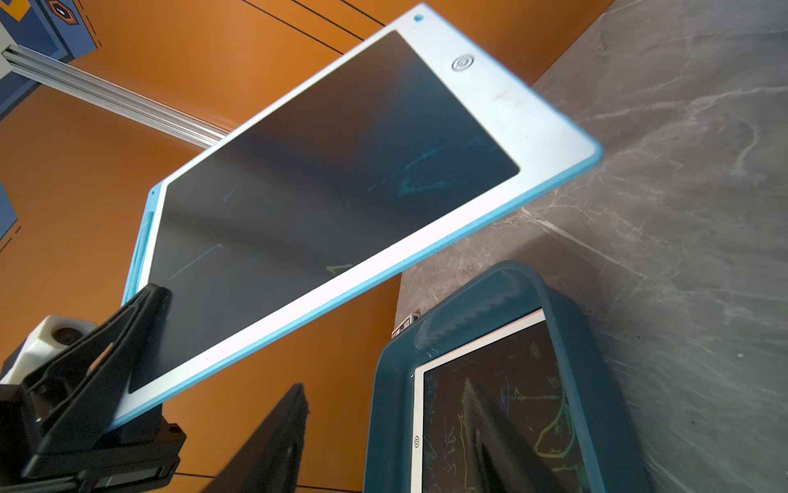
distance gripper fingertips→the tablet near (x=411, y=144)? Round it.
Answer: Estimated at 11 centimetres.
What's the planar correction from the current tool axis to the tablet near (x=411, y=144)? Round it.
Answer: Move the gripper 1 centimetre right and 6 centimetres up.
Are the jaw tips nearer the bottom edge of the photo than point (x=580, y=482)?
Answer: No.
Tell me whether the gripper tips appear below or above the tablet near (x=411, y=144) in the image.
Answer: In the image, the gripper tips are below the tablet near (x=411, y=144).
